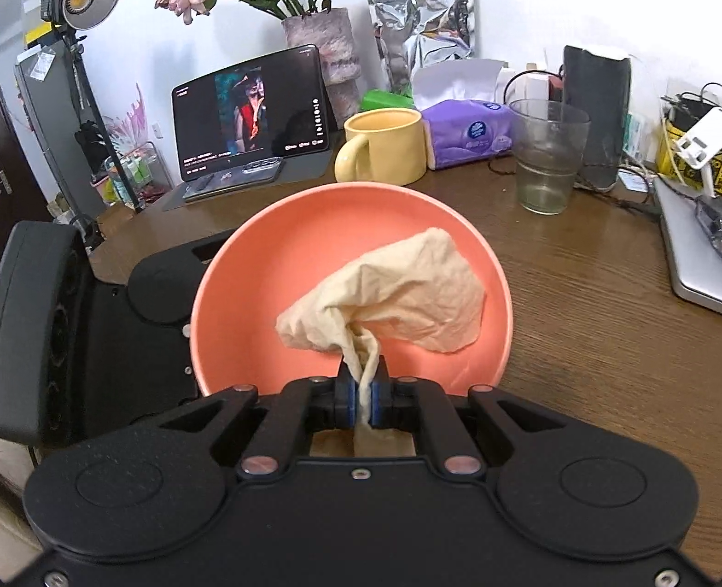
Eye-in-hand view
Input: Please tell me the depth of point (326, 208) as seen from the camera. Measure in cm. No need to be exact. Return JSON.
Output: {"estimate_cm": 17}
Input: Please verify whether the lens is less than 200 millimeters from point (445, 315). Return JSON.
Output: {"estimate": true}
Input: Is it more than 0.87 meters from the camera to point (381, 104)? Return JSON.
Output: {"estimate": false}
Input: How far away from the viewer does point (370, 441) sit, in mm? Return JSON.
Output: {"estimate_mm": 106}
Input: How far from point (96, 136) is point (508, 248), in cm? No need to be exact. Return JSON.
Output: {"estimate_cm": 255}
